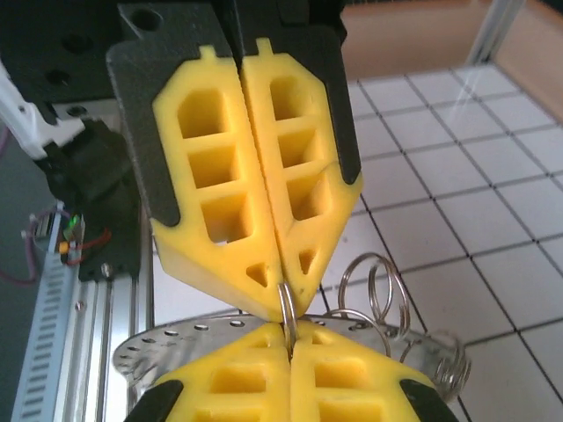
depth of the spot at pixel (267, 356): 7.2 cm.
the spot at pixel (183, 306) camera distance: 40.7 cm.
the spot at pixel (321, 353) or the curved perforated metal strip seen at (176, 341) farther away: The curved perforated metal strip seen at (176, 341).
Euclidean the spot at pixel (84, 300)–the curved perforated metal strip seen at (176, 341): 34.8 cm.
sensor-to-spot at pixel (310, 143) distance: 8.8 cm.
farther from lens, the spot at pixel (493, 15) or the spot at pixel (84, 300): The spot at pixel (493, 15).
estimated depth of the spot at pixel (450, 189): 51.6 cm.
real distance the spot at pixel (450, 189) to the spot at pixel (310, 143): 49.4 cm.
